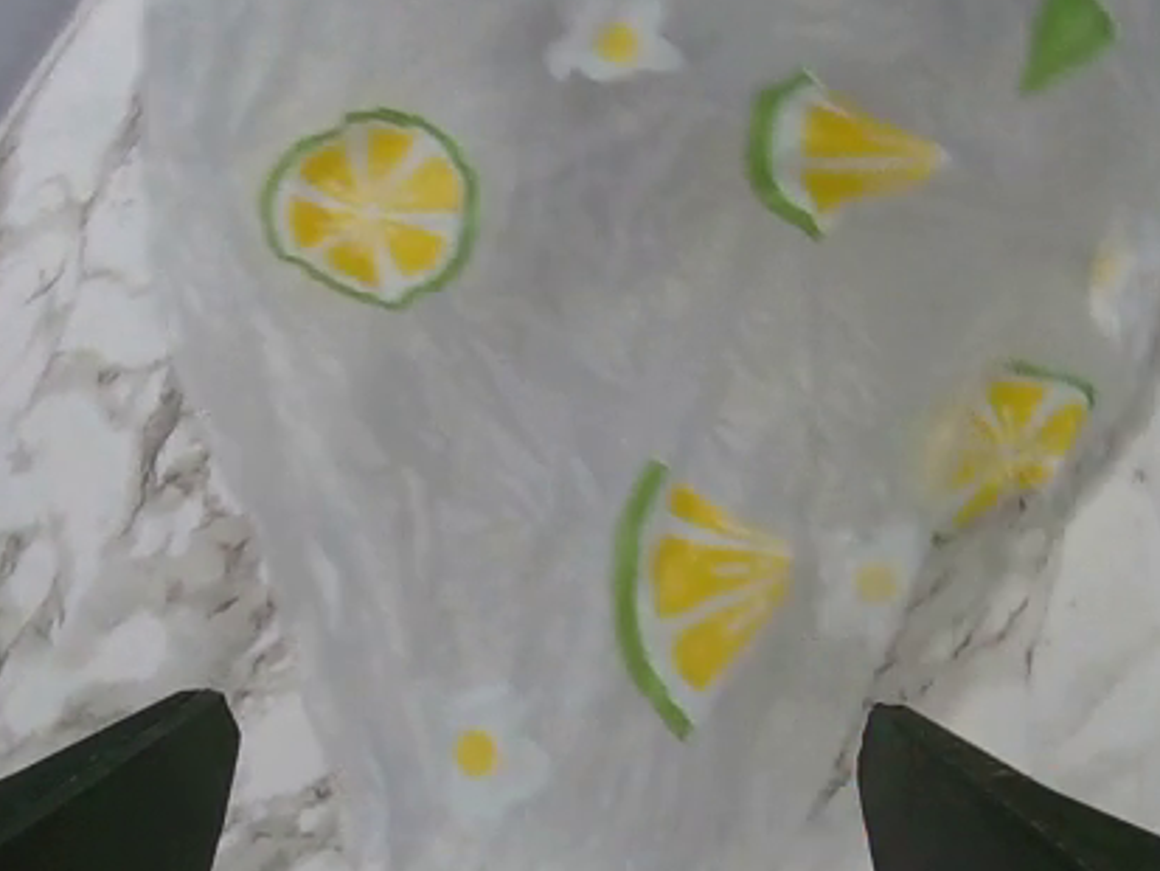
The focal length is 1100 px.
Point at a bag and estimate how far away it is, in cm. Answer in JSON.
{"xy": [599, 417], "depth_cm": 29.2}
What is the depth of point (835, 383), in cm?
28.9
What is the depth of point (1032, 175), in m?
0.302
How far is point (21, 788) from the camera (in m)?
0.106
